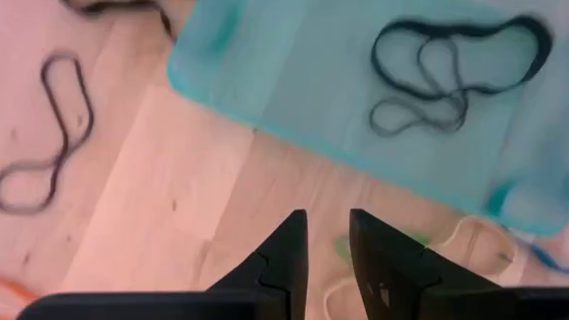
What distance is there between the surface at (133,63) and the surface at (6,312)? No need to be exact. 21 cm
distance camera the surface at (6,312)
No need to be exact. 24 cm
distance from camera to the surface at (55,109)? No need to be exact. 26 cm
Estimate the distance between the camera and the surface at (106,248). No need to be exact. 24 cm
